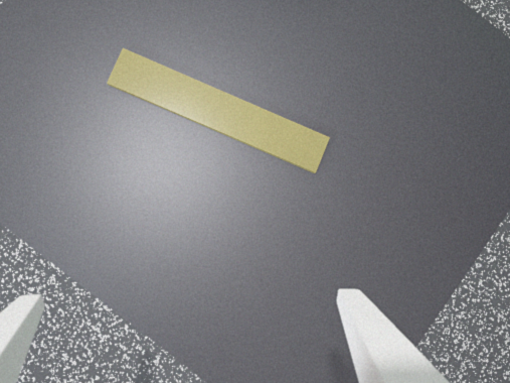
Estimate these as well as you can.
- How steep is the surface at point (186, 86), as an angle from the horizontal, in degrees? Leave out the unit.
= 0
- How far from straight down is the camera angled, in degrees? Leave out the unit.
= 9
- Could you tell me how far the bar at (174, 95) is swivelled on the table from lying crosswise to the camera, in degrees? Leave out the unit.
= 22
